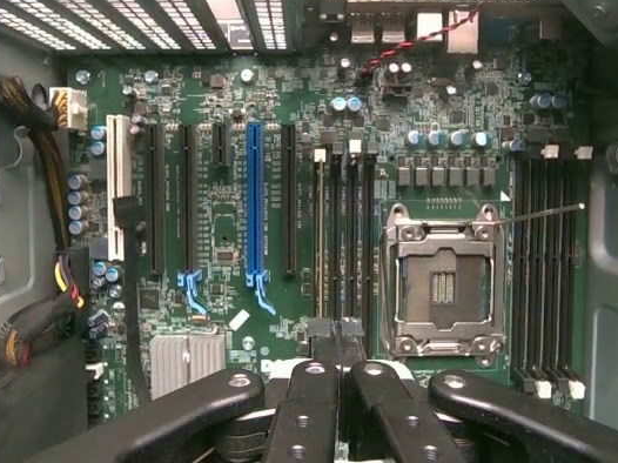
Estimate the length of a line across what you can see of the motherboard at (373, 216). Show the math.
Actual span ~ 31.5 cm
Edges: (71, 224), (579, 212)
Apparent span = sqrt((579 - 71)**2 + (224 - 212)**2) = 508 px
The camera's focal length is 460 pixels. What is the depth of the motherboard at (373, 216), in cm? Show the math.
Depth = focal length * actual span / apparent span = 460 * 31.5 / 508 = 28.5 cm
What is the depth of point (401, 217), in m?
0.289
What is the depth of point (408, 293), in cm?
28.8
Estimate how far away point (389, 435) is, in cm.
8.0
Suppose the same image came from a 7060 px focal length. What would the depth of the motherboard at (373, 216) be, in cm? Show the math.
Depth = focal length * actual span / apparent span = 7060 * 31.5 / 508 = 437.8 cm
